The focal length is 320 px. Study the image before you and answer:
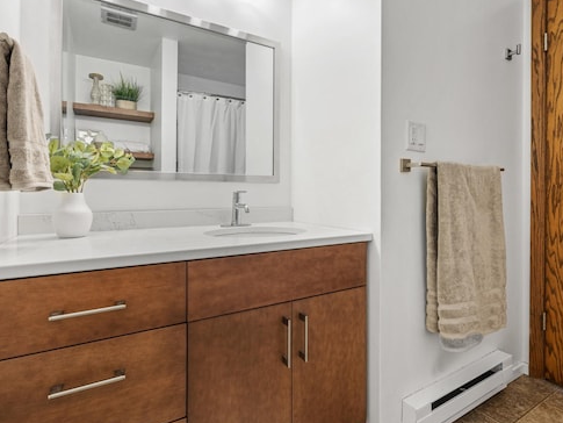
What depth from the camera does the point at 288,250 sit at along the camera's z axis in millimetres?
1072

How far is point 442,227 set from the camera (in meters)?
1.36

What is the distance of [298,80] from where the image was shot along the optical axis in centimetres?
173

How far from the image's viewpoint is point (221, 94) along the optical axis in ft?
5.27

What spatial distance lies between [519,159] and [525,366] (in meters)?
1.17

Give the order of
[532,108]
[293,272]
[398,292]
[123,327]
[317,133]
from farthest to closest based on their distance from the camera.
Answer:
[532,108] → [317,133] → [398,292] → [293,272] → [123,327]

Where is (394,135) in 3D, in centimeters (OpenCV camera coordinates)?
(44, -30, 129)

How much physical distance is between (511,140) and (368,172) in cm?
109

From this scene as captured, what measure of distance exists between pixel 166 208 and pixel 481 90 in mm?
1648

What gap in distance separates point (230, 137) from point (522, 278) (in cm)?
182

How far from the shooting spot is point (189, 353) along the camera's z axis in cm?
87

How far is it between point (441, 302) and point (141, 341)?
1.17 m

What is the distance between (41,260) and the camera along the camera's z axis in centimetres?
68

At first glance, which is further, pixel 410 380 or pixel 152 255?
pixel 410 380

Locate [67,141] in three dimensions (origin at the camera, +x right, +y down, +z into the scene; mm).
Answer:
(-863, -282, 1226)

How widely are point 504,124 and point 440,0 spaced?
76cm

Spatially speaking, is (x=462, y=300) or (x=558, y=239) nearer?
(x=462, y=300)

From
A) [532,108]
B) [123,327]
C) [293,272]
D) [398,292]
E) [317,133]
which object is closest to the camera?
[123,327]

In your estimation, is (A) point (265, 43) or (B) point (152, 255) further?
(A) point (265, 43)

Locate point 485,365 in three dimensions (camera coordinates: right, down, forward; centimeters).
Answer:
(99, 76, 162)

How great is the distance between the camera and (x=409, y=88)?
134 centimetres

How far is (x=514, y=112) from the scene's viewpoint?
1870 mm

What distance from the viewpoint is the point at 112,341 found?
0.76 meters
